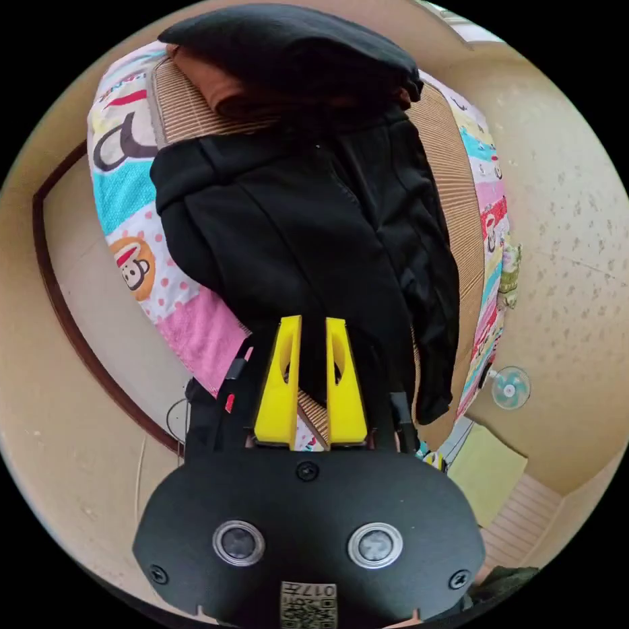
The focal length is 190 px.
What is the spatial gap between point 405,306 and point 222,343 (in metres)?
0.26

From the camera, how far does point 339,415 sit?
6.7cm

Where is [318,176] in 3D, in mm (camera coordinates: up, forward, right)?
(155, 183, 5)

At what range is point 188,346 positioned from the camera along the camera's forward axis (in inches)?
7.32

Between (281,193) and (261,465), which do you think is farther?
(281,193)

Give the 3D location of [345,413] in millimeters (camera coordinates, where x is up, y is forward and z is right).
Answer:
(-38, 67, 12)

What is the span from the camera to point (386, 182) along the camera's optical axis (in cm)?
21.8

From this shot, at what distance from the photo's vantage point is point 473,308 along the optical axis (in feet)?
1.61

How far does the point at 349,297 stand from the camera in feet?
0.78

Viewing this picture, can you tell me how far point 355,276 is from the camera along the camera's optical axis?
234 millimetres

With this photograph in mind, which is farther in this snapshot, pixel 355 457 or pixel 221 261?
pixel 221 261

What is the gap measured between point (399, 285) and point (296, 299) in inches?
6.38

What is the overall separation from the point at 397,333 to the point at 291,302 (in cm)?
17.7

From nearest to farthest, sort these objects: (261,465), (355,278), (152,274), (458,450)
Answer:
1. (261,465)
2. (152,274)
3. (355,278)
4. (458,450)

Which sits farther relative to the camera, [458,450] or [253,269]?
[458,450]

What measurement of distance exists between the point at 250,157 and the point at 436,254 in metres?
0.33

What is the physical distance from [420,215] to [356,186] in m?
0.14

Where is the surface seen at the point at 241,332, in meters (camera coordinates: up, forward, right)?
(-0.020, 0.207, -0.083)

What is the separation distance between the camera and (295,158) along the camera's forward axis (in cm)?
16.7

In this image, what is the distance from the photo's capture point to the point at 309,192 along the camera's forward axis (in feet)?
0.60

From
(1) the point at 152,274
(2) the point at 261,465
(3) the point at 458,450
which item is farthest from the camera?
(3) the point at 458,450

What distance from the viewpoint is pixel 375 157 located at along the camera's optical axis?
0.20 m

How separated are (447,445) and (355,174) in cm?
220.9
